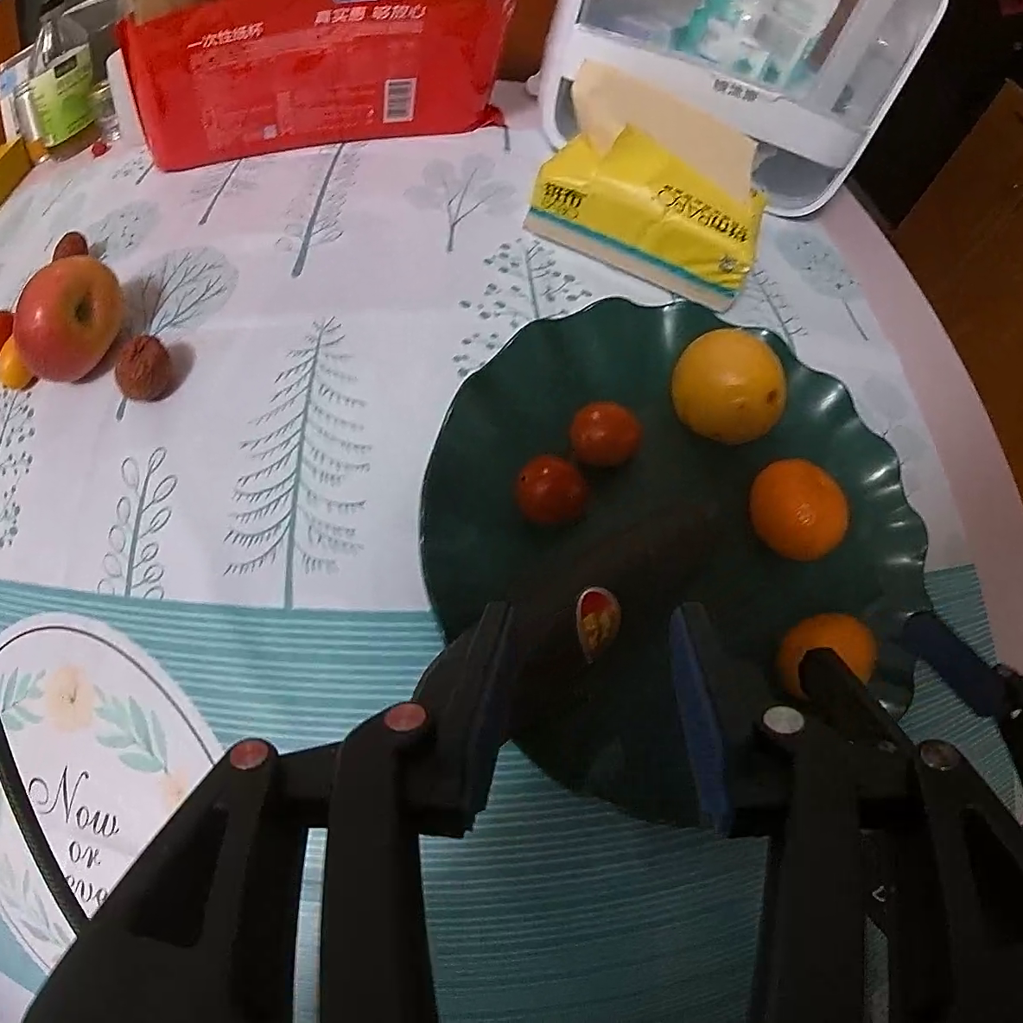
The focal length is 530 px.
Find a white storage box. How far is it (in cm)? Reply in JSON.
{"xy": [763, 47], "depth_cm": 26.3}
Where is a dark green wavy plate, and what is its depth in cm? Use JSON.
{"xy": [867, 436], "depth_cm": 26.3}
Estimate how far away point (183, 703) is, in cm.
15.0
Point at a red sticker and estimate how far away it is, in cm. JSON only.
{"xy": [598, 623], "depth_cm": 16.9}
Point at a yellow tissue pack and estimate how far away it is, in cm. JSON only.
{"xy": [651, 212], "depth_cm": 26.9}
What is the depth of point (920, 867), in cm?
4.9
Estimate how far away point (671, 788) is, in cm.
16.8
